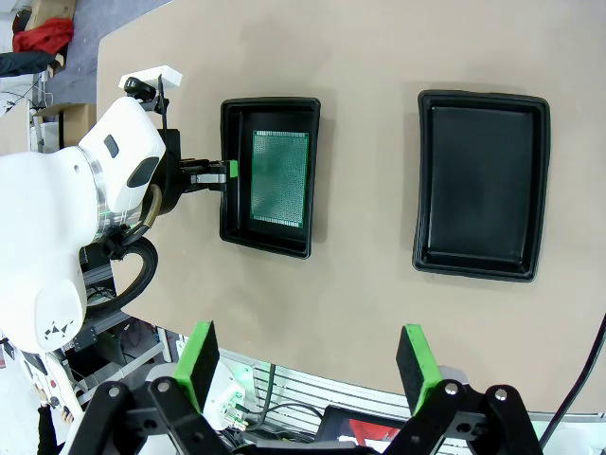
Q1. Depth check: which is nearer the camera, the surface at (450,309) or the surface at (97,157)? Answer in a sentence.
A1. For the surface at (450,309) versus the surface at (97,157), closer to the camera is the surface at (97,157).

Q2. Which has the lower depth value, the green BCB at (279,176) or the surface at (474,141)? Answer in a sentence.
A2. Of the two, the green BCB at (279,176) and the surface at (474,141), the one nearest the camera is the surface at (474,141).

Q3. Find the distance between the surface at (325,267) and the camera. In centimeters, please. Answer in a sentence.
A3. The camera is separated from the surface at (325,267) by 43.5 cm.

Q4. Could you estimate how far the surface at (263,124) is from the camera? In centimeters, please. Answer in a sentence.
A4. Measured from the camera, the surface at (263,124) is 42.2 cm away.

